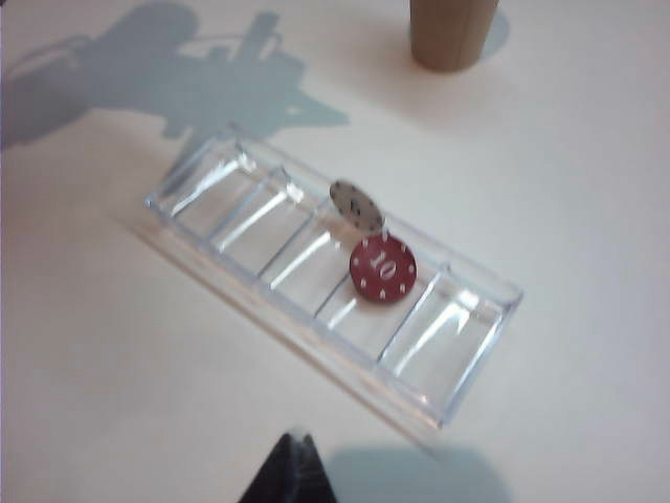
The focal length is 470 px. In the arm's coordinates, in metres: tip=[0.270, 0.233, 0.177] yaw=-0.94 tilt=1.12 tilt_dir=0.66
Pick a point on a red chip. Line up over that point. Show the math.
Red chip: at (382, 264)
Going straight down, the gripper lands: below the picture
Error right in the picture ≈ 0.022 m
Error up in the picture ≈ 0.116 m
Picture right, in the arm's axes = (cos(yaw), sin(yaw)) = (cos(-0.94), sin(-0.94)) = (0.590, -0.808)
Picture up, in the arm's axes = (-sin(yaw), cos(yaw)) = (0.808, 0.590)
Move = error right × picture right + error up × picture up = 0.022 × (0.590, -0.808) + 0.116 × (0.808, 0.590) = (0.107, 0.051) m
Goal = tip + move = (0.270, 0.233) + (0.107, 0.051) = (0.377, 0.284) m
Length of the move = √(0.107² + 0.051²) = 0.119 m
Lined up before moving (within 0.02 m)? 0.119 ≥ 0.02, so no
